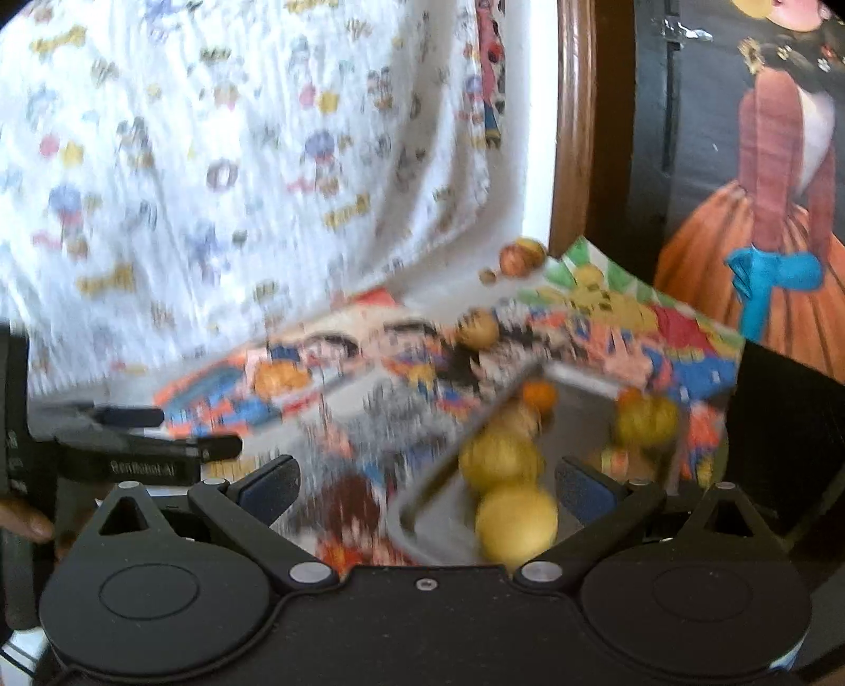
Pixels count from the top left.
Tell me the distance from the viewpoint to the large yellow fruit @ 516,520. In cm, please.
24 centimetres
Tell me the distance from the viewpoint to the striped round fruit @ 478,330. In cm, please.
48 centimetres
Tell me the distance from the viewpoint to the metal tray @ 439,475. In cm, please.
32 centimetres
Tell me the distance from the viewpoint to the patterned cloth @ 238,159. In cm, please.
35 centimetres
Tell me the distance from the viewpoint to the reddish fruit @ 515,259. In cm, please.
68 centimetres
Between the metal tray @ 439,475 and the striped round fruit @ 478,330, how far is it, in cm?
21 centimetres
